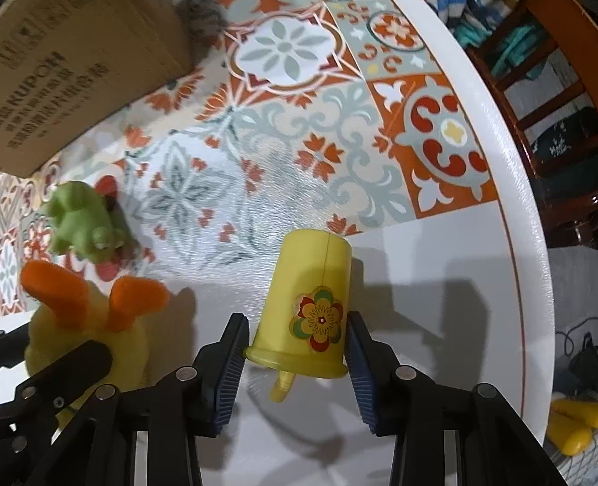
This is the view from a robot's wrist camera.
The distance from the camera to point [214, 94] is 180 mm.
Point [522, 284] is at a depth of 130 mm.
From the lens, point [256, 230] is about 163 mm away.
The z-distance from the camera to point [308, 272] is 113 mm.
The z-distance from the camera to point [478, 332] is 134 mm.
Straight-line distance, point [256, 230] to point [441, 380]: 142 mm.
